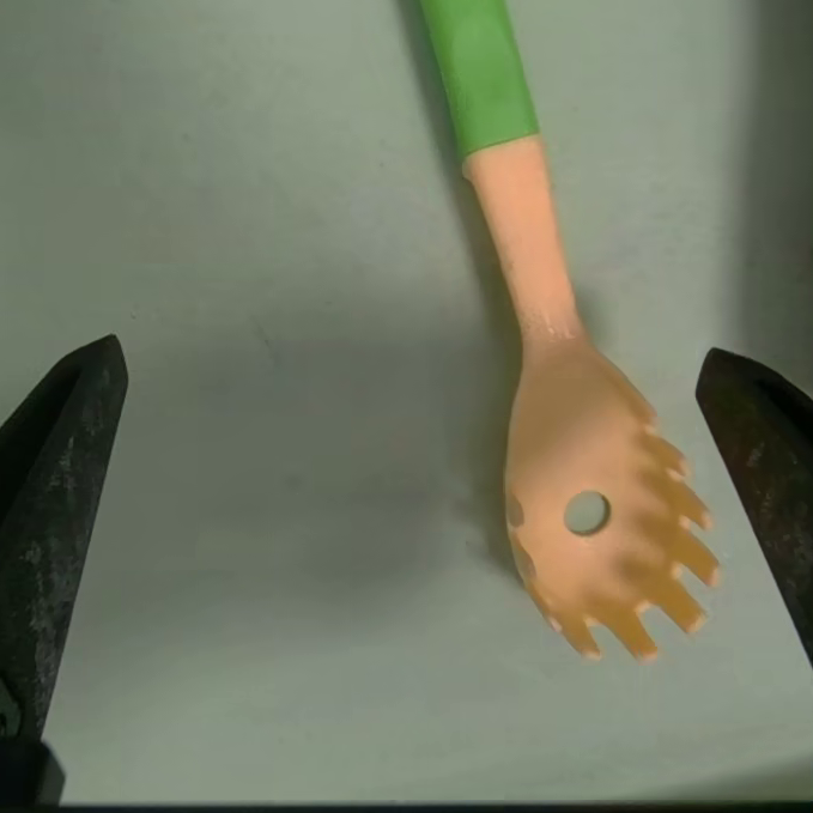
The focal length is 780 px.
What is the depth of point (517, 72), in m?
0.140
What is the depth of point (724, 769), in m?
0.172
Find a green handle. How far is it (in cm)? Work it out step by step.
Position in the image: (465, 14)
Edge pixels: (436, 57), (512, 36)
Size in pixels = sqrt((512 - 436)^2 + (57 - 36)^2) = 79 px
True size ≈ 1.4 cm
Distance from the camera = focal length * true size / size in pixels = 780 * 1.4 / 79 = 13.8 cm
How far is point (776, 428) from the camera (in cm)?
10.0
